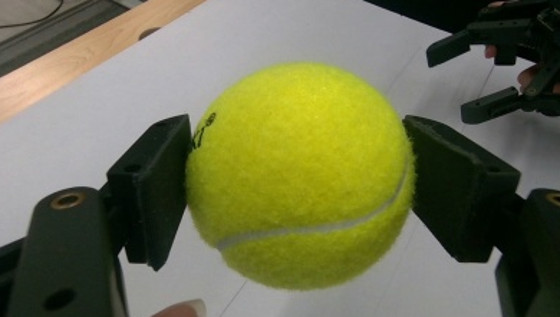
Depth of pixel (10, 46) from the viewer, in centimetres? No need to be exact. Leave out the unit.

145

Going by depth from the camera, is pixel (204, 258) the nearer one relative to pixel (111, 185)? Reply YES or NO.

NO

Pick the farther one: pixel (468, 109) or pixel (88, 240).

pixel (468, 109)

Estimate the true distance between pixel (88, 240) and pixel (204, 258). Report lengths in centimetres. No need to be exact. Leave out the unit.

20

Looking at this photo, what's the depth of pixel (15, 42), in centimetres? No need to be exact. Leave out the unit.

147

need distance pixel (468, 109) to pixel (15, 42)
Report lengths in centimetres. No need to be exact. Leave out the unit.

194

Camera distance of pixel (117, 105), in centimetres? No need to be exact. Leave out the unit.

33

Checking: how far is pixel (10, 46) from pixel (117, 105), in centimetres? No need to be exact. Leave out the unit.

163

